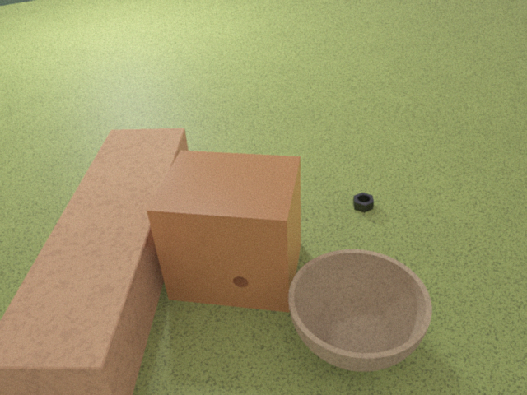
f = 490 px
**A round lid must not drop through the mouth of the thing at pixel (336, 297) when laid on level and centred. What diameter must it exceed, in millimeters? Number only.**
77

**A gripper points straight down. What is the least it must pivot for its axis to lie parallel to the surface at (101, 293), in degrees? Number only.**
90

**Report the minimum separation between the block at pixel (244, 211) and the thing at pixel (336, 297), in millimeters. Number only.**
5

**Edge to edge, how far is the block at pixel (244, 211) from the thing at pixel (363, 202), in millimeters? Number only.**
62

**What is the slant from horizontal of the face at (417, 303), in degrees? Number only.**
75

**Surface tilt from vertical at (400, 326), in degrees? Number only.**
42

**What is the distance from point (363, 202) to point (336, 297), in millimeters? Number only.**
120

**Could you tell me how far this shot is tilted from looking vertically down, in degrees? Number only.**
53

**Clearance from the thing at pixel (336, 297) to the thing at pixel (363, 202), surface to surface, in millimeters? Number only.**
89

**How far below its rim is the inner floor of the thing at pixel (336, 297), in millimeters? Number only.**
33

